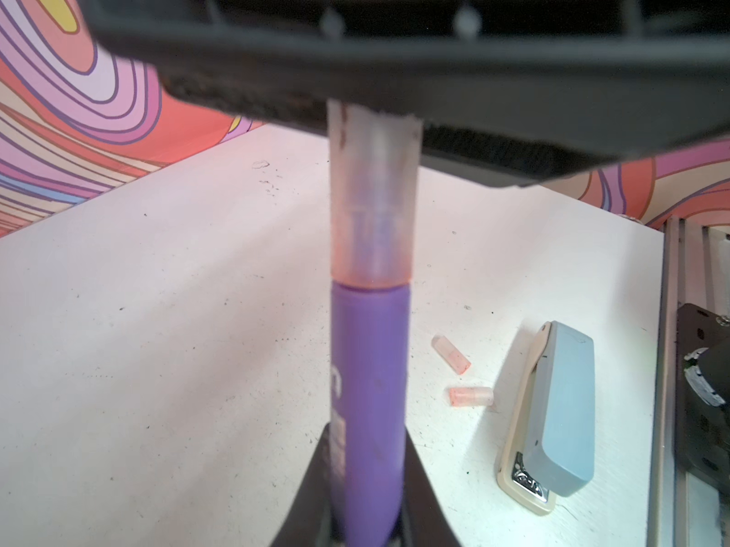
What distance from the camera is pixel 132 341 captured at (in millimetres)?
305

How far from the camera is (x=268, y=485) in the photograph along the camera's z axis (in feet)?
0.770

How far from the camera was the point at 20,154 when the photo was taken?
39.7 cm

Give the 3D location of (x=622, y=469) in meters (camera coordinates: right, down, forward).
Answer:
(0.212, 0.151, 0.257)

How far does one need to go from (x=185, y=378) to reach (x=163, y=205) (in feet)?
0.900

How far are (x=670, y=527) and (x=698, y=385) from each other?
12.9 centimetres

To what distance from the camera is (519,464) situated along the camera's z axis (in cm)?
24.2

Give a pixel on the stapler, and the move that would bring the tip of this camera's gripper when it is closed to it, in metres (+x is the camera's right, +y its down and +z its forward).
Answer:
(551,411), offset (0.134, 0.043, 0.126)

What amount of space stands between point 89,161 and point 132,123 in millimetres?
83

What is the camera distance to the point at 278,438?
25.6 cm

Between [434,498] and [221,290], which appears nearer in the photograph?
[434,498]

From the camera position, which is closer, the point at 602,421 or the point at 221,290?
the point at 602,421

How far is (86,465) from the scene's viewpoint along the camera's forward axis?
237mm

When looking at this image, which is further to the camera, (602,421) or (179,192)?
(179,192)

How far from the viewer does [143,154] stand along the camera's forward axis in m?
0.509

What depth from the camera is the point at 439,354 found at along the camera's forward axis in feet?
1.026

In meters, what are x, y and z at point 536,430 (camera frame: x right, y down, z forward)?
(0.121, 0.103, 0.219)

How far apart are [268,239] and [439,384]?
0.889ft

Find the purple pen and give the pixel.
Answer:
[368,369]
